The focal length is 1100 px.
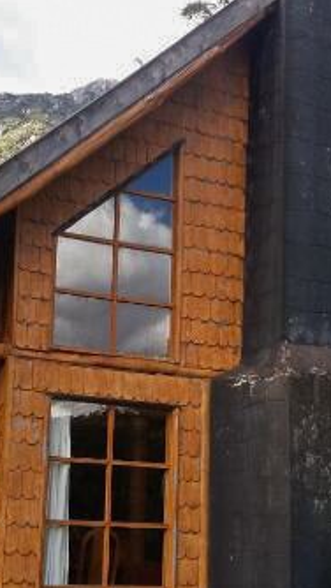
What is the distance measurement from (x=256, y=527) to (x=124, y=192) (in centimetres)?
322

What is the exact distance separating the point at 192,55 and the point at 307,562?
4402mm

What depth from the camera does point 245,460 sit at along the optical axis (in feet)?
31.0

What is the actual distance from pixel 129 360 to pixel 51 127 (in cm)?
218

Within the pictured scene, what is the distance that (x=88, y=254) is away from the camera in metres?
9.83

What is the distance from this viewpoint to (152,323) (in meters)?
10.00

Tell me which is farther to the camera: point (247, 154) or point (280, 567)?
point (247, 154)

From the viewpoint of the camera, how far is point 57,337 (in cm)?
945

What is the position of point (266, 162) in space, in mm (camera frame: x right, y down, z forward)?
(937, -1213, 10352)

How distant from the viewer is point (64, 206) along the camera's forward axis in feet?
31.6

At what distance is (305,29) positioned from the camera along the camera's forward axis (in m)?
10.4

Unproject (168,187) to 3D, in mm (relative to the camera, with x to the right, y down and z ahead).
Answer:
(22, -990, 10364)

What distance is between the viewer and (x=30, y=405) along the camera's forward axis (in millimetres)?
9016

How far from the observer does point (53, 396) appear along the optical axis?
30.1 feet

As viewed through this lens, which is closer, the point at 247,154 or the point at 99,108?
the point at 99,108

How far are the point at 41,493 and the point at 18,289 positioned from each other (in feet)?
5.62

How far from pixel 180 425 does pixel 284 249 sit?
1812 mm

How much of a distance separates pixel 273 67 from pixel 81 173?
214 centimetres

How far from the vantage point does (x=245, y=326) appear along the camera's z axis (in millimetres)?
10279

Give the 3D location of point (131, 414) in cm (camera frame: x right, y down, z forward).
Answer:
(-30, 107, 971)
